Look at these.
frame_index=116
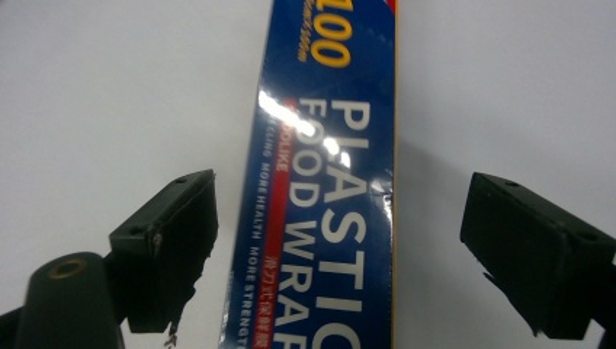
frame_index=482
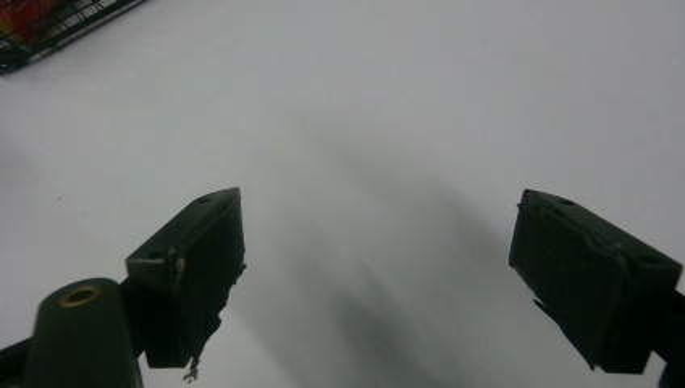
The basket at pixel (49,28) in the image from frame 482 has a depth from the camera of 22.3 centimetres.
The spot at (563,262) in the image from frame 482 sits 7.7 centimetres from the camera.
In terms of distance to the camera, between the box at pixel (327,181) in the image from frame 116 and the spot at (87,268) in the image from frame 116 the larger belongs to the box at pixel (327,181) in the image from frame 116.
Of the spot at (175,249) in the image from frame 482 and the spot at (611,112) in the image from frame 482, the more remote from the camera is the spot at (611,112) in the image from frame 482.
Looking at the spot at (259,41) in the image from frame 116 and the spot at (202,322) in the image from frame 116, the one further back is the spot at (259,41) in the image from frame 116.
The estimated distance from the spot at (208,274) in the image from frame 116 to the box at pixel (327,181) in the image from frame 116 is 8.6 centimetres.
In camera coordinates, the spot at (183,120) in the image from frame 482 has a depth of 19.7 centimetres.
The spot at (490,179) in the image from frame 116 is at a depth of 8.6 centimetres.
